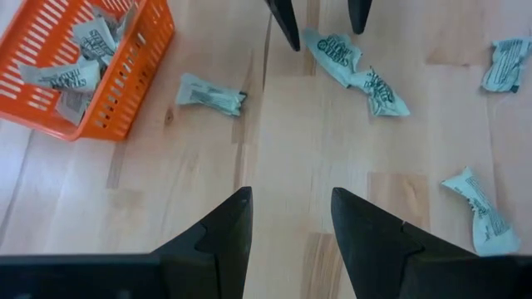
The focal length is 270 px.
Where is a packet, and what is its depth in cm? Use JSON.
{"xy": [337, 55], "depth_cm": 22.1}
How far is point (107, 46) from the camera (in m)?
0.24
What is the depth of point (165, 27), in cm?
24.5
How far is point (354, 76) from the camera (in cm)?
21.4
